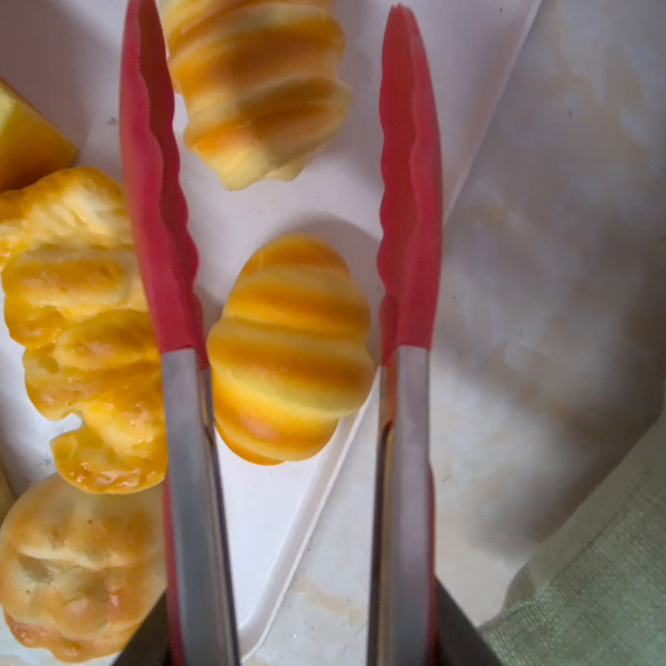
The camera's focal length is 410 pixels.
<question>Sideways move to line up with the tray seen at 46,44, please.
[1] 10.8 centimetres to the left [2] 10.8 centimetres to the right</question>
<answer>1</answer>
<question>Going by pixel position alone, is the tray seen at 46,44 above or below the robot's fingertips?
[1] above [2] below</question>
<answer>1</answer>
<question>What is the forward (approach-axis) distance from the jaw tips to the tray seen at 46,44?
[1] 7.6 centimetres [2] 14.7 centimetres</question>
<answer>2</answer>
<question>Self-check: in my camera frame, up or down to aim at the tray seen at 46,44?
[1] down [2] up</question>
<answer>2</answer>
